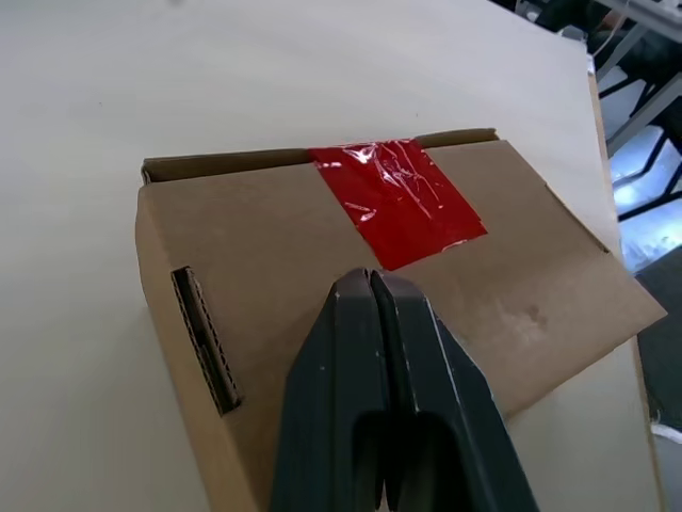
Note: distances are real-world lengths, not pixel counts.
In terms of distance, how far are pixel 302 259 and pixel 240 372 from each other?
0.108ft

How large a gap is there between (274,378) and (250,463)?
0.056 ft

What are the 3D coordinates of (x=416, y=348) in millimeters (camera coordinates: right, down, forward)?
(12, 14, 66)

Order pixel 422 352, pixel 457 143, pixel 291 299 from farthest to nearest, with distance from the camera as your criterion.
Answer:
pixel 457 143 → pixel 291 299 → pixel 422 352

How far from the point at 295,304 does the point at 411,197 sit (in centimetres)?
5.7

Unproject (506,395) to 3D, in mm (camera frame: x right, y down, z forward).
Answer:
(41, 34, 103)

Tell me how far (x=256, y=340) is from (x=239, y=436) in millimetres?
20

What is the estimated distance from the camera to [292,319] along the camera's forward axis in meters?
0.096

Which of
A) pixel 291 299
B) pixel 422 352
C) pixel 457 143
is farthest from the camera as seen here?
pixel 457 143

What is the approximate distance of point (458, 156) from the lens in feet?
0.505

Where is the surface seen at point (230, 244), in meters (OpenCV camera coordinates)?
(-0.027, -0.003, 0.102)

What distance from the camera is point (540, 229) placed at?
0.144m

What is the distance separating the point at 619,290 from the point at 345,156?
0.102 metres

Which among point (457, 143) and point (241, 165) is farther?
point (457, 143)

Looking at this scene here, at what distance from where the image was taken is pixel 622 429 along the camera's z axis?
156 mm

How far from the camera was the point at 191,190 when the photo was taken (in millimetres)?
107

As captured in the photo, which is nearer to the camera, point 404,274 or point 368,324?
point 368,324

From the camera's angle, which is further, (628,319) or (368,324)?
(628,319)

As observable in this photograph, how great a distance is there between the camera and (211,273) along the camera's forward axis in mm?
96

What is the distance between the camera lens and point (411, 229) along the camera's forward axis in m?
0.126

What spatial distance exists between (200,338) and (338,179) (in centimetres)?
6.4

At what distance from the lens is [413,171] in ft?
0.461

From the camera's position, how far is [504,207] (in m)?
0.145
